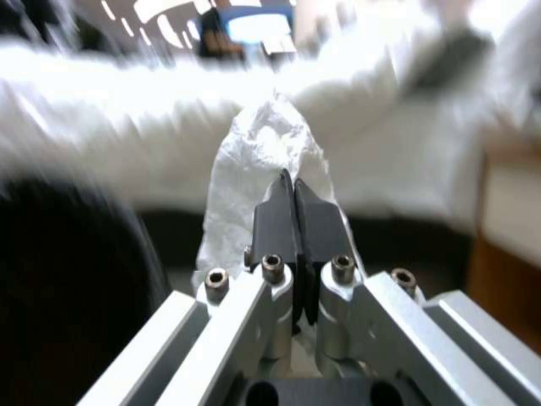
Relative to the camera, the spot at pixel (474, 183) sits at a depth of 27 in.
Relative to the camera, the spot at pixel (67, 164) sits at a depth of 21 in.
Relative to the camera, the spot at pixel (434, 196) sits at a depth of 26 in.
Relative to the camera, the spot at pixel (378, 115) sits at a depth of 24 in.
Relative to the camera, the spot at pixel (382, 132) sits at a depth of 25 in.
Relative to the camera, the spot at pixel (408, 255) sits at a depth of 28 in.
